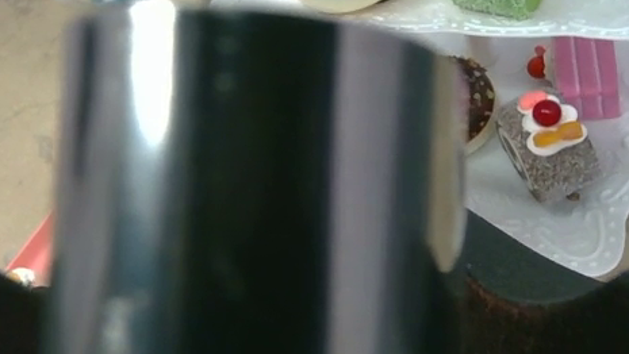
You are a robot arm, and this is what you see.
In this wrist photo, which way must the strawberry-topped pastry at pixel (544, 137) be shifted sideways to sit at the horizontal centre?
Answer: left
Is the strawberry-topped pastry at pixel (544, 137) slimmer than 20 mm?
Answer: No.
